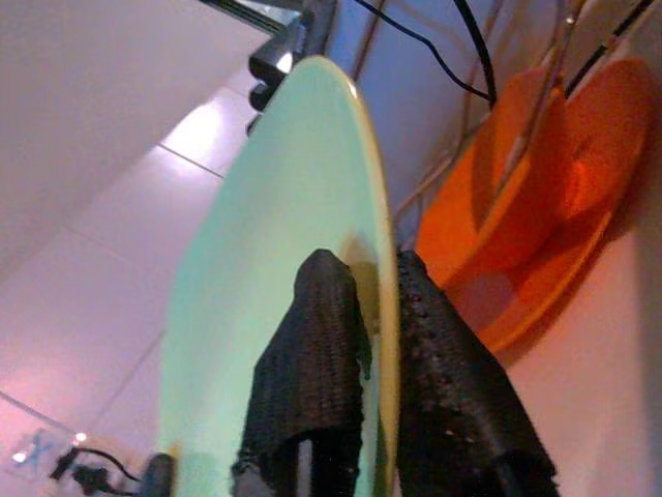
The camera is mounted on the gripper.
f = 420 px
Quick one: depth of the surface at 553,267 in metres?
0.241
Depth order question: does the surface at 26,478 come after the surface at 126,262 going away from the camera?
No
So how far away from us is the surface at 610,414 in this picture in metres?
0.163
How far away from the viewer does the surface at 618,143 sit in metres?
0.234
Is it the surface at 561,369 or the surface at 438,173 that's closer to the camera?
surface at 561,369
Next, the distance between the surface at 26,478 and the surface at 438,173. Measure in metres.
0.781
